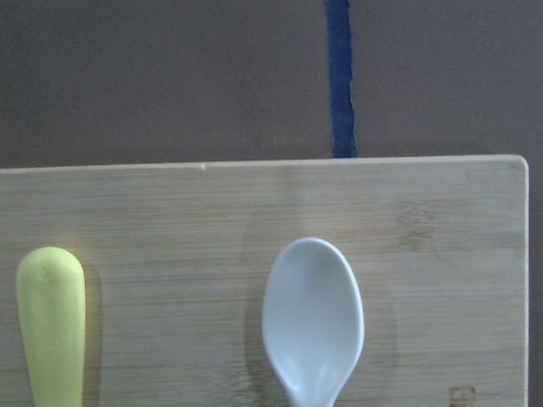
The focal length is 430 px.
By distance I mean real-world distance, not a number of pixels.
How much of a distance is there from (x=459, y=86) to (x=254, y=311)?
0.12 metres

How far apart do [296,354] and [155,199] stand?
2.89 inches

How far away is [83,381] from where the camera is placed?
0.510ft

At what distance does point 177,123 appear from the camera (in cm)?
16.9

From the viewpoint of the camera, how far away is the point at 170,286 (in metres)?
0.15

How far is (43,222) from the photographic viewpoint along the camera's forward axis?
15.4 cm

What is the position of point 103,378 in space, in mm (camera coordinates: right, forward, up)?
(-61, 156, -64)

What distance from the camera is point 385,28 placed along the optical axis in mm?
169

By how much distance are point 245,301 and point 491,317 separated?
9.1 centimetres

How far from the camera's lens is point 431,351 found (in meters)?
0.16

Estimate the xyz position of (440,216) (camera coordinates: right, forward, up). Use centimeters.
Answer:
(6.1, 15.5, -0.5)

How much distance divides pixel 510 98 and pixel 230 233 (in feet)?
0.41

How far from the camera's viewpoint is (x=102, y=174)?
0.15m

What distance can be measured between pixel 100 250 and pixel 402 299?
0.11m

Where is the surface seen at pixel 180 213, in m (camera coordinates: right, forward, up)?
(-0.033, 0.154, -0.003)

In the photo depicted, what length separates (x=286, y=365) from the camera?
0.14 meters

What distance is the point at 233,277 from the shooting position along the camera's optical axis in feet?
0.51

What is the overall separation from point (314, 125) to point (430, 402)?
11.4 centimetres
